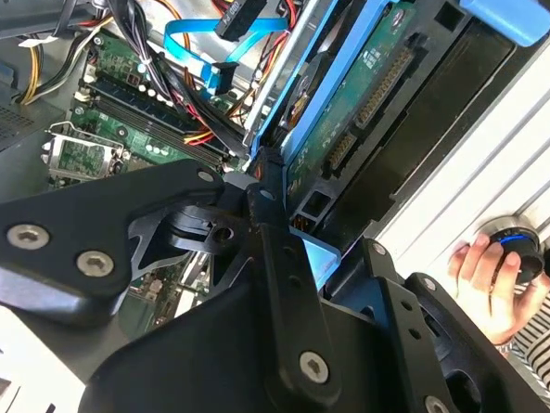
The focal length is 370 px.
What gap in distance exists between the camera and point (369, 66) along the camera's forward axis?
0.341 feet

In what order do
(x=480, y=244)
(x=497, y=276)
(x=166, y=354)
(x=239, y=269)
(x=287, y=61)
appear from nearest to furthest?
(x=166, y=354), (x=239, y=269), (x=287, y=61), (x=497, y=276), (x=480, y=244)

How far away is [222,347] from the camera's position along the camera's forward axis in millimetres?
66

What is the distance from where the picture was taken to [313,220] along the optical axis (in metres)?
0.121

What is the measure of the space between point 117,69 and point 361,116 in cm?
30.6

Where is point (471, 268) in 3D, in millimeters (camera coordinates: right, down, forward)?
(226, 71, 419)

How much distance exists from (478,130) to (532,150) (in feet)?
0.221

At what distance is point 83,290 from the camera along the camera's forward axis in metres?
0.061

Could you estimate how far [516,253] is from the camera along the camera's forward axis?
1.272 ft

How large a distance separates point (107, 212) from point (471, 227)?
0.449m

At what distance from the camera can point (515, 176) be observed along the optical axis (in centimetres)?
40.0

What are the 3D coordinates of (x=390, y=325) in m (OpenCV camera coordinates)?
(0.026, 0.027, 0.083)

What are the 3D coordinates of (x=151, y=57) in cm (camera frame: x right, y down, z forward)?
(-9.1, -11.0, 27.1)

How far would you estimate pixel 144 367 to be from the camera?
0.056 metres

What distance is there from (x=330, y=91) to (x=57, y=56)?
32.4 centimetres

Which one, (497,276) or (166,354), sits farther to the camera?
(497,276)

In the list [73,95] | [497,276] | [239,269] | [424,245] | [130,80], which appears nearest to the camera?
[239,269]

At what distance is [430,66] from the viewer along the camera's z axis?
0.305ft

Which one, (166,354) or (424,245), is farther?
(424,245)

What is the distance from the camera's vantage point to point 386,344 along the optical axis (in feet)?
0.264

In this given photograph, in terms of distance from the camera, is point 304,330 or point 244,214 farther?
point 244,214

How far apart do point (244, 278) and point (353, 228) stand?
45 millimetres

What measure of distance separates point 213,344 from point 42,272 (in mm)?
31
